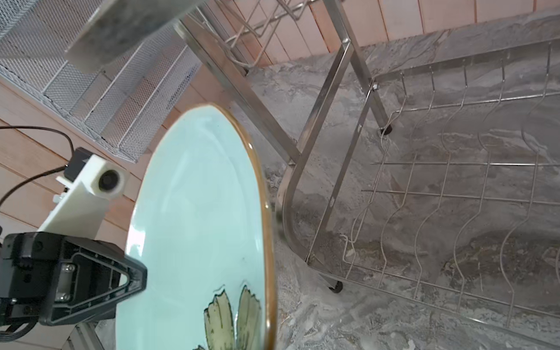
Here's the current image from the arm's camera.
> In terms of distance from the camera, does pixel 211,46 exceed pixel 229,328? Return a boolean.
True
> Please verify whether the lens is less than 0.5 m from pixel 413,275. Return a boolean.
True
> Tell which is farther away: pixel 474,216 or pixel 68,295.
pixel 474,216
